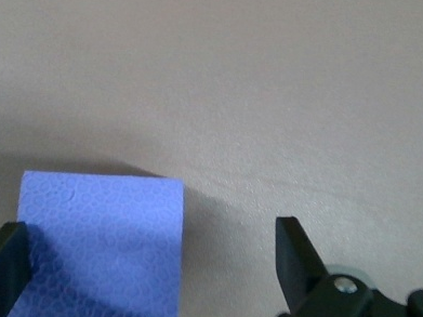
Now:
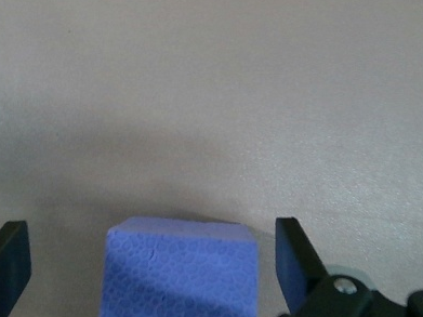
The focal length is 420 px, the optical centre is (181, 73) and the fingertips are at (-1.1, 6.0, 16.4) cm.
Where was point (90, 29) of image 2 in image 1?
out of view
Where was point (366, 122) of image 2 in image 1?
[325, 100]
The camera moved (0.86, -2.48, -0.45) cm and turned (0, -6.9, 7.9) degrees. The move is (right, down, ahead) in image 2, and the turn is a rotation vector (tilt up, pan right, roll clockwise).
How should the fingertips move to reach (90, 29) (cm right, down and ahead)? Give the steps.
In image 1: out of view, so can't triangulate
Depth: about 24.2 cm
Right of the camera = (x - centre x) * depth / focal length = (90 - 181) * 24.2 / 420 = -5.2 cm
Down from the camera = (y - centre y) * depth / focal length = (29 - 73) * 24.2 / 420 = -2.5 cm
Offset = (right, down, depth) - fingertips = (-5.2, -2.5, 24.2) - (-1.1, 6.0, 16.4) = (-4.1, -8.5, 7.8) cm
Between the fingers? no
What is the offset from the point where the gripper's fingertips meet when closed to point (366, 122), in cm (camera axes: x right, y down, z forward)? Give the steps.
In image 1: (325, 100)
Lens distortion: small
With the camera's turn undone = (325, 100) rotated by (0, 6.9, -7.9) degrees = (387, 77)
Shift in y = 77 - 122 = -45 px
Pixels from centre = 77 - 73 = 4 px
Depth = (focal length * move down - pixels from centre * move ahead) / shift = (420 * (-2.48) - 4 * (-0.45)) / (-45) = (-1041.6 - (-1.8)) / (-45) = -1039.8 / (-45) = 23.1 cm
Right of the camera: about 10.3 cm
Down from the camera: about 2.8 cm
Offset = (right, down, depth) - fingertips = (10.3, 2.8, 23.1) - (-1.1, 6.0, 16.4) = (11.4, -3.2, 6.7) cm
Between the fingers? no
